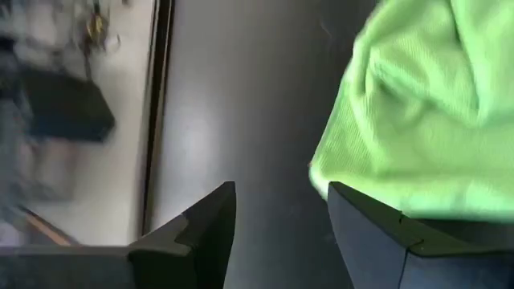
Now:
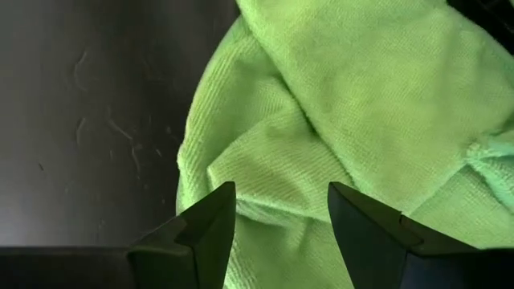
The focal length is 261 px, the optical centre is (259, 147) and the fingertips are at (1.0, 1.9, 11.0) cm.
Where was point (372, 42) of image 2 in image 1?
out of view
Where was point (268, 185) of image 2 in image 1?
[405, 63]
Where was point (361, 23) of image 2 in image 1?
out of view
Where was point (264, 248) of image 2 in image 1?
[388, 111]
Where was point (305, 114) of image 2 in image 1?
[456, 27]
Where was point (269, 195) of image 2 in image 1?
[404, 69]
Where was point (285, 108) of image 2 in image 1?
[439, 18]
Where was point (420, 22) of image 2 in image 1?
out of view
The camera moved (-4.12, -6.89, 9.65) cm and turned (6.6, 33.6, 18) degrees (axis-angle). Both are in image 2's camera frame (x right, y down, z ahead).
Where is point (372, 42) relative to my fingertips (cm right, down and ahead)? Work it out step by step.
Match in image 1: out of view, so can't triangulate
Depth by eye ≈ 13.9 cm
Right of the camera = (x - centre x) · depth / focal length = (372 - 259) · 13.9 / 261 = 6.0 cm
Down from the camera = (y - centre y) · depth / focal length = (42 - 147) · 13.9 / 261 = -5.6 cm
Offset = (right, down, depth) - fingertips = (6.0, -5.6, 13.9) - (1.0, 1.9, 11.0) = (5.0, -7.5, 2.9) cm
Between the fingers? no
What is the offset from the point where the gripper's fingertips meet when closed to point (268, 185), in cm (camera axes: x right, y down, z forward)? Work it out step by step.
Match in image 1: (405, 63)
Lens distortion: small
With the camera's turn undone = (405, 63) rotated by (-6.6, -33.6, -18) degrees = (216, 89)
Parallax in y = 89 - 185 = -96 px
Pixels from centre = 89 - 147 = -58 px
Depth = (focal length · move down - pixels from centre · move ahead) / parallax = (261 · (-6.89) - (-58) · 9.65) / (-96) = (-1798.29 - (-559.7)) / (-96) = -1238.59 / (-96) = 12.9 cm
Right of the camera = (x - centre x) · depth / focal length = (268 - 259) · 12.9 / 261 = 0.4 cm
Down from the camera = (y - centre y) · depth / focal length = (185 - 147) · 12.9 / 261 = 1.9 cm
Offset = (right, down, depth) - fingertips = (0.4, 1.9, 12.9) - (1.0, 1.9, 11.0) = (-0.6, 0.0, 1.9) cm
Between the fingers? no
